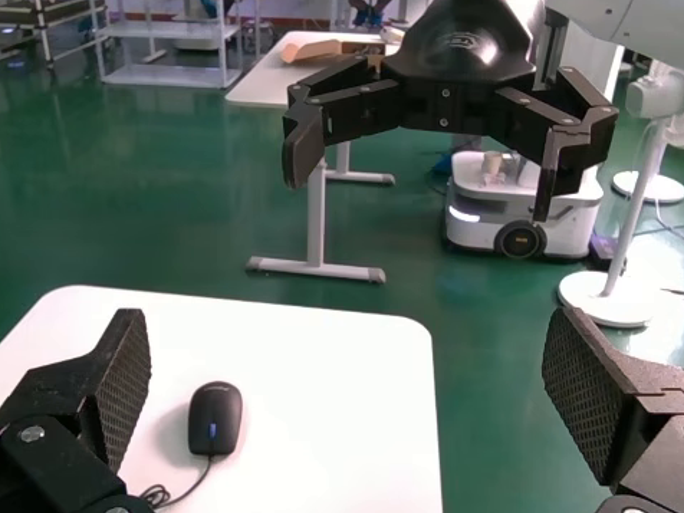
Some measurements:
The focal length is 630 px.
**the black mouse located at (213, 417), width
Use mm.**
56 millimetres

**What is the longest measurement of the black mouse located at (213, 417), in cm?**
8.0 centimetres

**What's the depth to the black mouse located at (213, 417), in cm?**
67.9 centimetres

